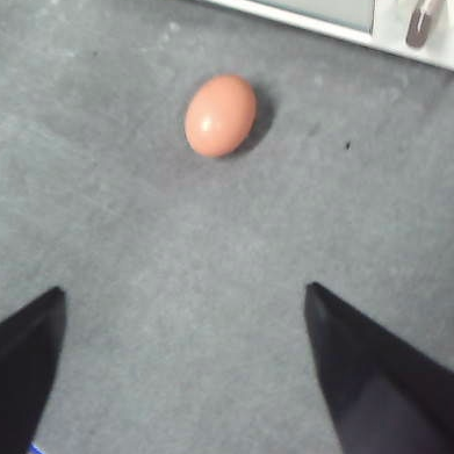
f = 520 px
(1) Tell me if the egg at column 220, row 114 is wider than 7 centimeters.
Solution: no
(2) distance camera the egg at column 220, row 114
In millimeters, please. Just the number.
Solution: 330
